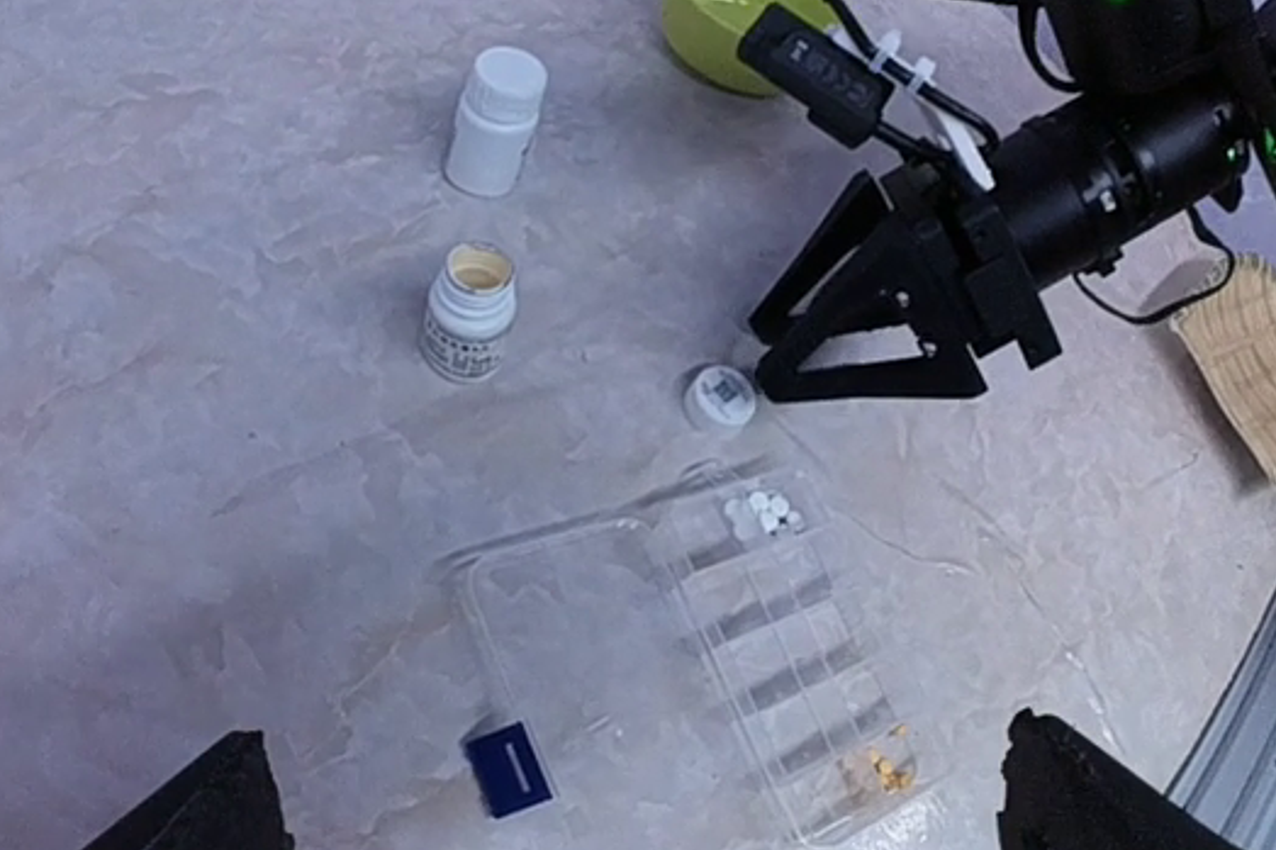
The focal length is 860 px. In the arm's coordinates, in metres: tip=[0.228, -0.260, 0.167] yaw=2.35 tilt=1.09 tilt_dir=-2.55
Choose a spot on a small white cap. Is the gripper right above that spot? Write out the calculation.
Small white cap: at (507, 81)
Going straight down, the gripper lands at: (461, 835)
Error right in the picture: about -0.011 m (measured parallel to the ground, though from here the point appears right of the landing spot)
Error up in the picture: about 0.252 m
Picture right, in the arm's axes = (cos(yaw), sin(yaw)) = (cos(2.35), sin(2.35)) = (-0.703, 0.711)
Picture up, in the arm's axes = (-sin(yaw), cos(yaw)) = (-0.711, -0.703)
Move = error right * picture right + error up * picture up = -0.011 * (-0.703, 0.711) + 0.252 * (-0.711, -0.703) = (-0.171, -0.185) m
New position = tip + move = (0.228, -0.260) + (-0.171, -0.185) = (0.057, -0.445) m
Distance to move = sqrt((-0.171)^2 + (-0.185)^2) = 0.252 m
Lined up (within 0.02 m)? 0.252 >= 0.02, so no
